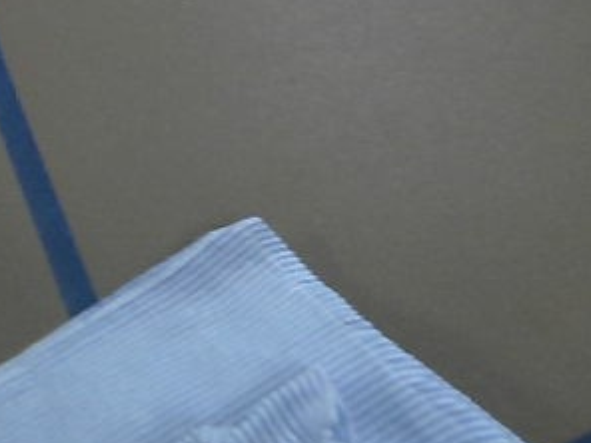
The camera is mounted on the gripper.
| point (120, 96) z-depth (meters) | 0.303 |
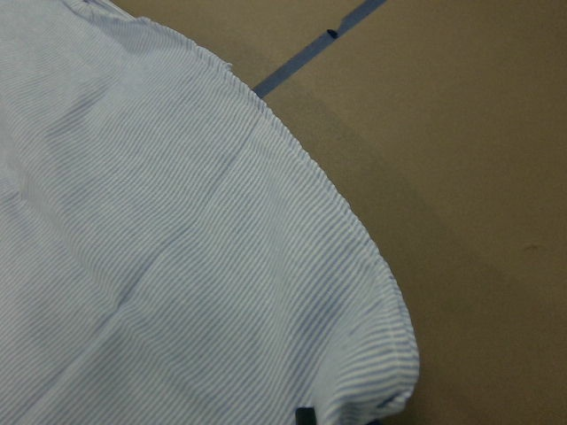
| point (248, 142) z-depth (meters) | 0.218 |
